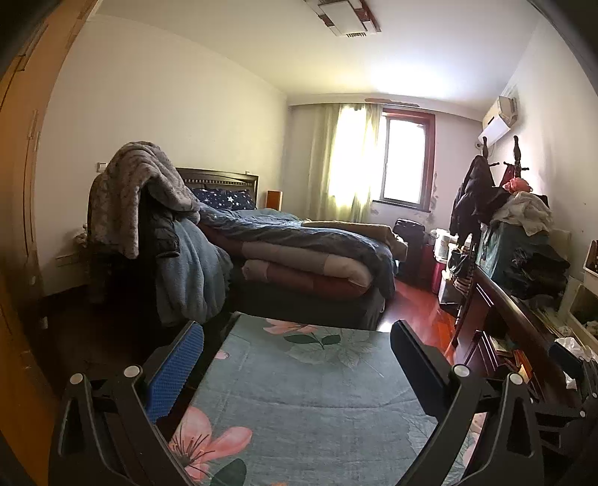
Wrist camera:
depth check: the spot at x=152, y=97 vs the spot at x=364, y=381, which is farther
the spot at x=152, y=97
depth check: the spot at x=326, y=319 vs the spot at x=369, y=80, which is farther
the spot at x=369, y=80
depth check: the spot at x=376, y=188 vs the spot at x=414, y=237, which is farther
the spot at x=376, y=188
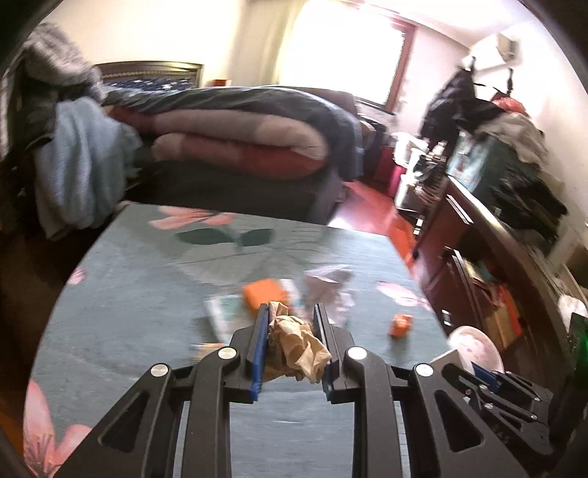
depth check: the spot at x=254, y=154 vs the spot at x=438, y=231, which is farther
the spot at x=438, y=231
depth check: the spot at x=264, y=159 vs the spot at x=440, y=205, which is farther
the spot at x=440, y=205
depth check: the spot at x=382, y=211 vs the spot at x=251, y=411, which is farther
the spot at x=382, y=211
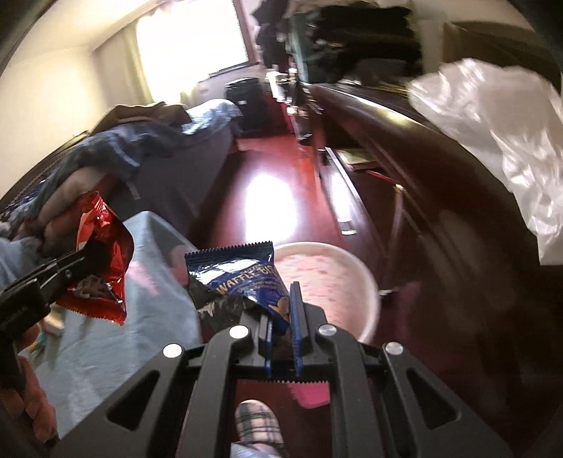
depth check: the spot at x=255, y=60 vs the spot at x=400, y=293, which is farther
the spot at x=255, y=60
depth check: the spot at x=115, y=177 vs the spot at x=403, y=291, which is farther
the spot at x=115, y=177
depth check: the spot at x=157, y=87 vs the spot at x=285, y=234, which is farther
the spot at x=157, y=87
